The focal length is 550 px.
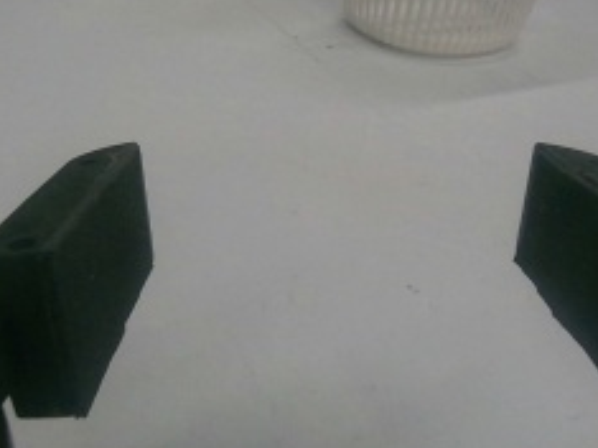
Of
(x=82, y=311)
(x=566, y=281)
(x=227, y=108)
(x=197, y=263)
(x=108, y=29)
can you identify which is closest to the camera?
(x=82, y=311)

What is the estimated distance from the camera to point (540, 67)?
0.355 m

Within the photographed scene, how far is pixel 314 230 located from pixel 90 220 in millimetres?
133

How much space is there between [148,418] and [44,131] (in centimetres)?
15.1

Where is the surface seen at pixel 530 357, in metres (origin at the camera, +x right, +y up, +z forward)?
(0.073, -0.042, 0.174)

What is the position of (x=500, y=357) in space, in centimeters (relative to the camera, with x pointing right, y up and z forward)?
(6.3, -4.2, 17.3)

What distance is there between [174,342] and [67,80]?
0.575ft

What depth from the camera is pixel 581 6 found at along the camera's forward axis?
1.530 ft

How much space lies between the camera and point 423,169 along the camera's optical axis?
0.249 m

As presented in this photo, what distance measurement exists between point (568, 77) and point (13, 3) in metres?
0.354

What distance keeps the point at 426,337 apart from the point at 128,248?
0.110m

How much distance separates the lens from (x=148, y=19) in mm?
350

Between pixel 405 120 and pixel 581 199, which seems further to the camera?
pixel 405 120

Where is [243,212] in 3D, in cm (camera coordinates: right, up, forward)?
(-2.2, 0.4, 21.4)

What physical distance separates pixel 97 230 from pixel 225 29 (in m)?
0.293

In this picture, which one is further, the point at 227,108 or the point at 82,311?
the point at 227,108

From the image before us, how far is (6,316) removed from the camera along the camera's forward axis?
0.240ft

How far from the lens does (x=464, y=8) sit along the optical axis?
0.321 metres

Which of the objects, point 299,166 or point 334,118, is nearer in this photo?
point 299,166

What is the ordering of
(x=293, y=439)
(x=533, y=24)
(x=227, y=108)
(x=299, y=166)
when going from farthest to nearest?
(x=533, y=24) → (x=227, y=108) → (x=299, y=166) → (x=293, y=439)

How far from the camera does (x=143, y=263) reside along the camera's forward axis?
0.105 m

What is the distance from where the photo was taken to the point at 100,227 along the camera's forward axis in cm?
8.5

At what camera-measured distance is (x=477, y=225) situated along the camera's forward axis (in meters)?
0.222
